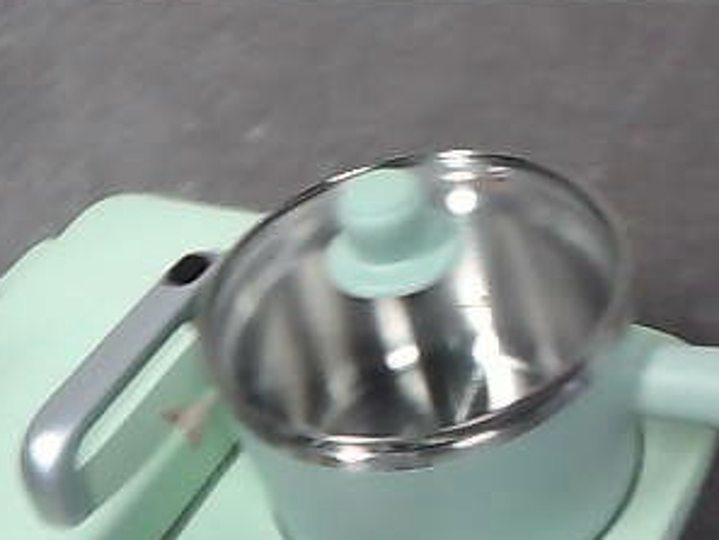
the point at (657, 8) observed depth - 79.1 cm
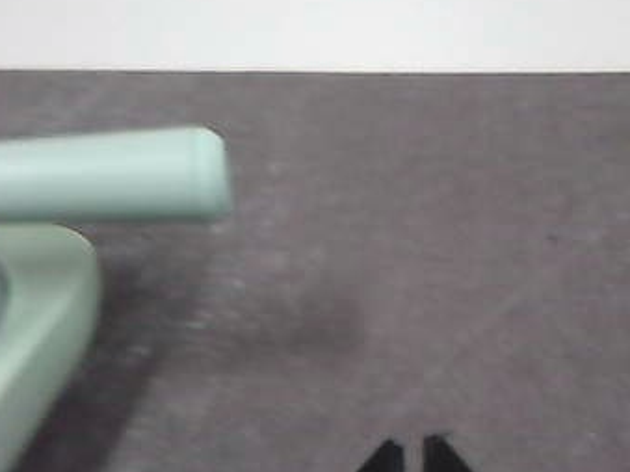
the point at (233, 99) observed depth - 66.9 cm
